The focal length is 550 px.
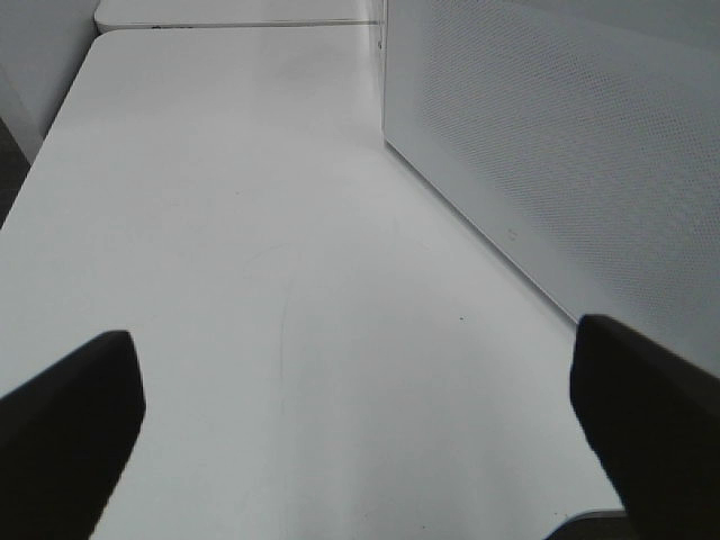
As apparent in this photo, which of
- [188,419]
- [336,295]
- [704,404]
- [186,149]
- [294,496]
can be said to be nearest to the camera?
[704,404]

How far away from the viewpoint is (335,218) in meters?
0.480

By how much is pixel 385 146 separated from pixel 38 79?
359mm

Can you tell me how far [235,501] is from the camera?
333 millimetres

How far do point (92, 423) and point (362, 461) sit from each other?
271 millimetres

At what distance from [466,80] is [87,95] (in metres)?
0.425

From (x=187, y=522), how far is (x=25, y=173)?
436mm

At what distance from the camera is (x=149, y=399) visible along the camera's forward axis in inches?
14.78

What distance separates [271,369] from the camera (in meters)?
0.389

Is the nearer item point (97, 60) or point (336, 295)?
point (336, 295)

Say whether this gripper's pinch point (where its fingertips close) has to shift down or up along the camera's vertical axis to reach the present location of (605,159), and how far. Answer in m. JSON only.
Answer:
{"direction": "up", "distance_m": 0.080}

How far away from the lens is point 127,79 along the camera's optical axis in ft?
2.035

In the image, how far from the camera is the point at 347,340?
402 mm

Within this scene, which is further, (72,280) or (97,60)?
(97,60)

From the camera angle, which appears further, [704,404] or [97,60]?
[97,60]

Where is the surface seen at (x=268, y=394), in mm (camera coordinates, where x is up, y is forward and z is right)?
(-101, 376, -61)

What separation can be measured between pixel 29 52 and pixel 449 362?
1.646 feet

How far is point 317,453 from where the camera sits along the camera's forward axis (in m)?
0.350

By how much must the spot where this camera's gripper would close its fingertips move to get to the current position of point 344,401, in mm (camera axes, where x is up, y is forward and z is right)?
(-73, 252, -9)

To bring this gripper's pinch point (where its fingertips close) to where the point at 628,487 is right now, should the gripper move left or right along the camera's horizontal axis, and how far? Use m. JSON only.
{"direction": "right", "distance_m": 0.050}

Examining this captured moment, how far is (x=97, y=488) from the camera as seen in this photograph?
103 mm

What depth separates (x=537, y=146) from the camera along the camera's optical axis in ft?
1.177

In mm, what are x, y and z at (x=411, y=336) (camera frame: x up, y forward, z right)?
(-67, 404, 39)

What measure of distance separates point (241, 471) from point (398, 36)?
1.114 feet

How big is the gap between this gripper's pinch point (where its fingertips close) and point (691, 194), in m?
0.234

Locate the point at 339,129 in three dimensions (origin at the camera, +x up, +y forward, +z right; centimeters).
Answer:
(11.6, 55.9, -1.9)

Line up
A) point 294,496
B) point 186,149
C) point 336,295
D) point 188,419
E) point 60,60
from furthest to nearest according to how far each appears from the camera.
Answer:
1. point 60,60
2. point 186,149
3. point 336,295
4. point 188,419
5. point 294,496
